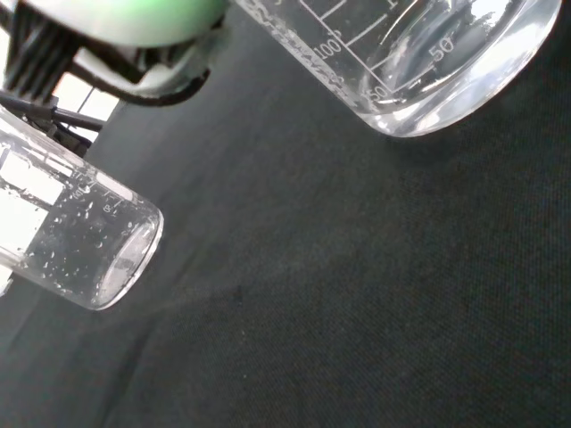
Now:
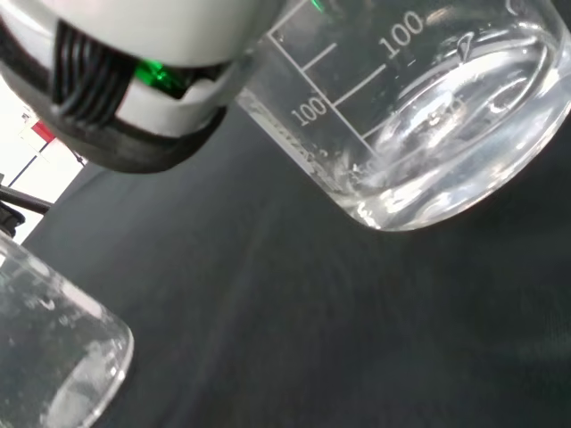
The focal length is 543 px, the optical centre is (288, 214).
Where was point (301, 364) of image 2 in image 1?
[277, 216]
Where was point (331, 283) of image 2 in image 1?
[306, 150]
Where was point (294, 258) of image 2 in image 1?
[283, 135]
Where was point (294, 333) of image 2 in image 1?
[276, 194]
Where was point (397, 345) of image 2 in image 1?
[344, 189]
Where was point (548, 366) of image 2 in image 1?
[440, 184]
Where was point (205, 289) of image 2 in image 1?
[217, 172]
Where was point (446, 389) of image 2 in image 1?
[371, 214]
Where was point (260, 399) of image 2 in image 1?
[248, 246]
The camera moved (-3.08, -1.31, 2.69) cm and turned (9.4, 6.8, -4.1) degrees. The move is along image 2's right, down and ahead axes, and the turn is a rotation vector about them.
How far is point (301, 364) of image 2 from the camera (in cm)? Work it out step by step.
Same point in image 1: (277, 216)
Lens distortion: small
With the camera's turn undone = (277, 216) rotated by (-9.4, -6.8, 4.1) degrees = (208, 303)
Disparity in x = 208 - 301 = -93 px
Pixels from centre = 208 - 288 = -80 px
Depth = (focal length × move right - pixels from centre × move ahead) / disparity = (543 × (-3.08) - (-80) × 2.69) / (-93) = (-1672.44 - (-215.2)) / (-93) = -1457.24 / (-93) = 15.7 cm
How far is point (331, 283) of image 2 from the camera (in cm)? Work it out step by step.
Same point in image 1: (306, 150)
Lens distortion: small
With the camera's turn undone = (306, 150) rotated by (-9.4, -6.8, 4.1) degrees = (243, 239)
Disparity in x = 243 - 331 = -88 px
Pixels from centre = 243 - 288 = -45 px
Depth = (focal length × move right - pixels from centre × move ahead) / disparity = (543 × (-3.08) - (-45) × 2.69) / (-88) = (-1672.44 - (-121.05)) / (-88) = -1551.39 / (-88) = 17.6 cm
